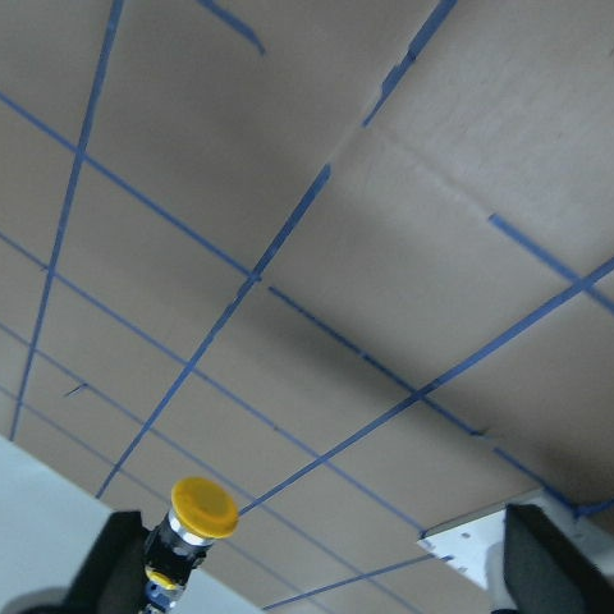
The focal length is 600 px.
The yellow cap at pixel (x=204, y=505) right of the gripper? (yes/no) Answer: No
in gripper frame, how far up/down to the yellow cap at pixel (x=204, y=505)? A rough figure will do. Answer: Down 95mm
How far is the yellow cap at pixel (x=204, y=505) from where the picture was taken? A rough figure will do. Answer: 385mm
